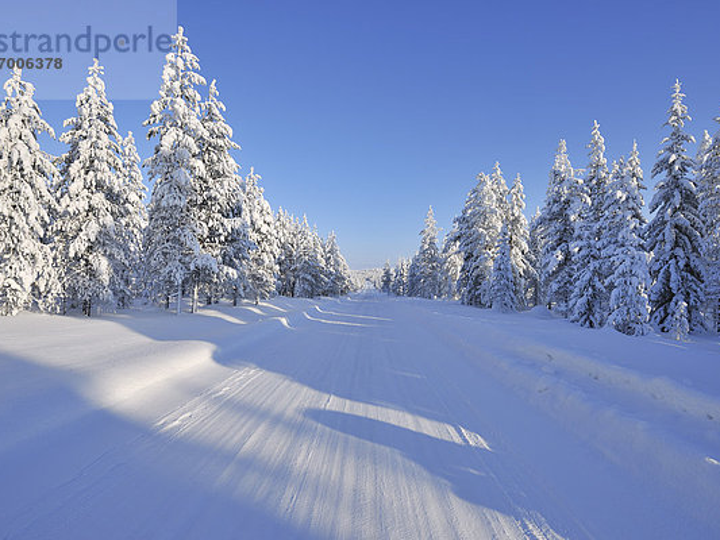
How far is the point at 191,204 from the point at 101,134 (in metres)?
5.59

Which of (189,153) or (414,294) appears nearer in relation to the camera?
(189,153)

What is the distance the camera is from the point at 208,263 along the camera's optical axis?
17457 millimetres

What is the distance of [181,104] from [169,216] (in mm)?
6045

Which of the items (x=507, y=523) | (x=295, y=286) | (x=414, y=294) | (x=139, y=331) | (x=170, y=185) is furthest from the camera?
(x=414, y=294)

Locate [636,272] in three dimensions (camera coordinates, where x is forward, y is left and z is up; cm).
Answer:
(1375, -1325, -9)

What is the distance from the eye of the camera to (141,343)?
9635mm

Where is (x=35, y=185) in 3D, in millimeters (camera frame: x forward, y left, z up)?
(16665, 16433, 4311)

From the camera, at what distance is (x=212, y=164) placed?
19.5 meters

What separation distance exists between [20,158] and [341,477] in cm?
2232

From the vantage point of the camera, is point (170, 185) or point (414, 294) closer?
point (170, 185)

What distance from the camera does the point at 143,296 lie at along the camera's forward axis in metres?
36.4

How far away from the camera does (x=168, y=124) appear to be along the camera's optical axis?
57.1ft

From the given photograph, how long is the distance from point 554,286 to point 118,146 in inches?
1163

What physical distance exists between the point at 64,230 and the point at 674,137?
112 feet

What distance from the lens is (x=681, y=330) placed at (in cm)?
1518

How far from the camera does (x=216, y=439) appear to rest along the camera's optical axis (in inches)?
161

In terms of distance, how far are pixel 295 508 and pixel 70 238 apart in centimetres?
2151

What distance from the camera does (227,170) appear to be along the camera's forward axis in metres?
19.5

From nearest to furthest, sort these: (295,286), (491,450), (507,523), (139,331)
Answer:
(507,523), (491,450), (139,331), (295,286)

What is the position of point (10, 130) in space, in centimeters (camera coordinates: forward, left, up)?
(1617, 1713, 689)

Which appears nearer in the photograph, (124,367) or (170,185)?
(124,367)

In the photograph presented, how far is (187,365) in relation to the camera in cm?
776
